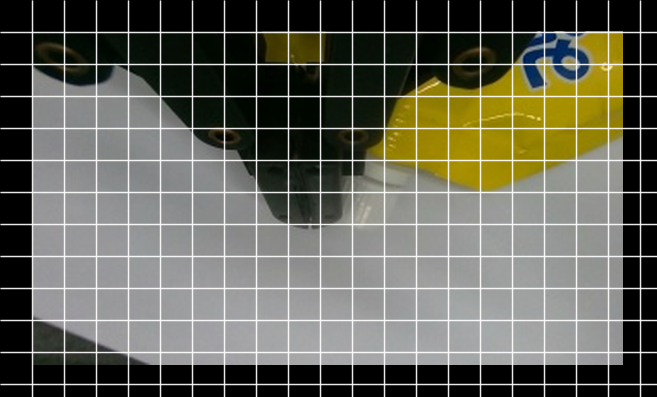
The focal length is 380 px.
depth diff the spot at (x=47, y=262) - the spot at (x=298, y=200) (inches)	2.2
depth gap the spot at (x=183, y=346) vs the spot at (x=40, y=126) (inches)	1.4
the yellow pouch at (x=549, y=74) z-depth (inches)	3.6
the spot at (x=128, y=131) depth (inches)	4.7
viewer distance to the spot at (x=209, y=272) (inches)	5.5
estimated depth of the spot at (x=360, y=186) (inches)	3.5
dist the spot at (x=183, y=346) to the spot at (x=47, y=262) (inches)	2.3
